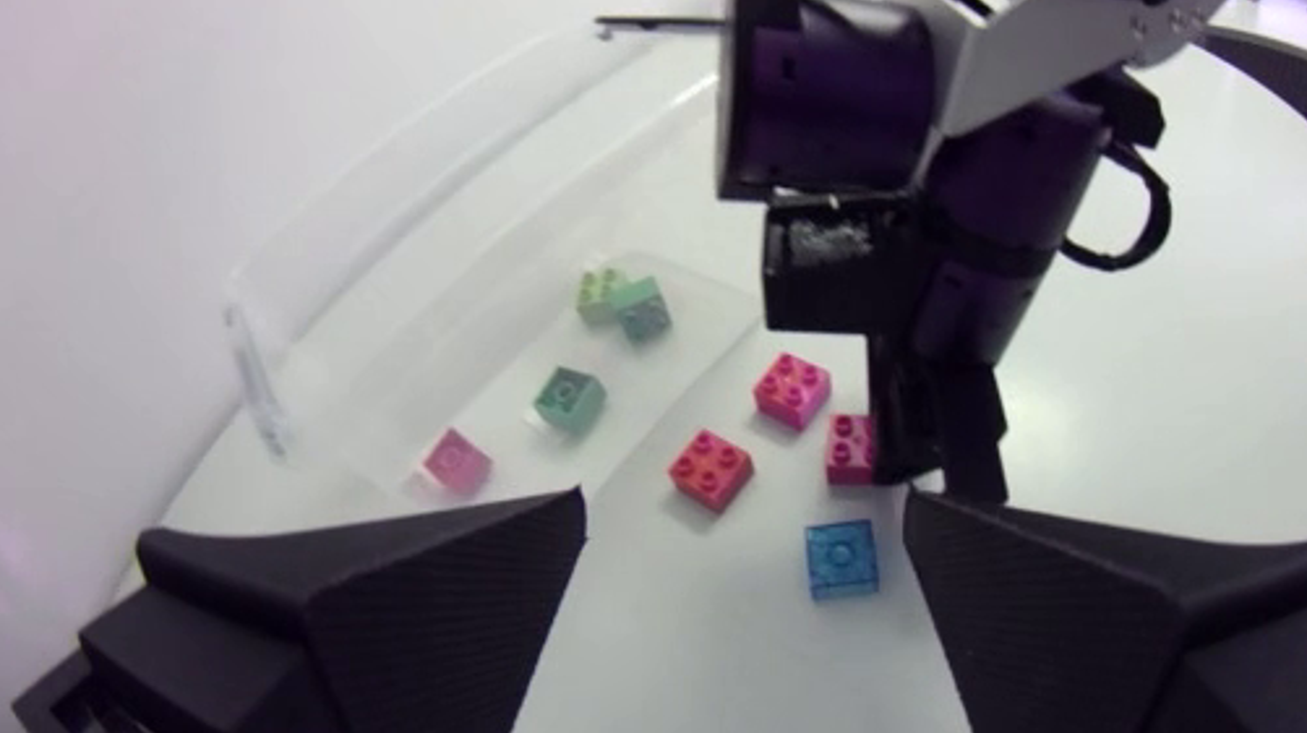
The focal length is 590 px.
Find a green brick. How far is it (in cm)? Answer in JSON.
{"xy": [572, 395], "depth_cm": 33.8}
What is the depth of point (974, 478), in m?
0.19
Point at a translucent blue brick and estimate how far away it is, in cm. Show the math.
Location: (838, 541)
Endpoints: (809, 563), (874, 555)
Apparent size = √((874 - 809)² + (563 - 555)²) = 65 px
True size ≈ 3.0 cm
Depth = focal length × true size / apparent size = 590 × 3.0 / 65 = 27.2 cm
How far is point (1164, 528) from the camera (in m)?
0.24
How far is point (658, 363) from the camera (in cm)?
37.4
